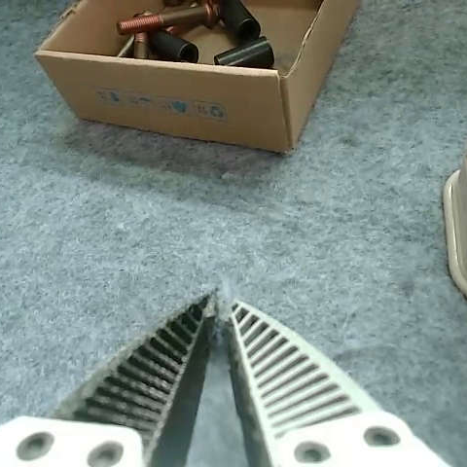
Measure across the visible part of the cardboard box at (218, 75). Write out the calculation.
Actual size ≈ 16.0 cm
Opposite edges: (49, 75), (324, 75)
Size in pixels = 324 − 49 = 275 px
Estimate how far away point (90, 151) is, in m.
0.272
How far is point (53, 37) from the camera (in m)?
0.256
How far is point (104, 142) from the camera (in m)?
0.274
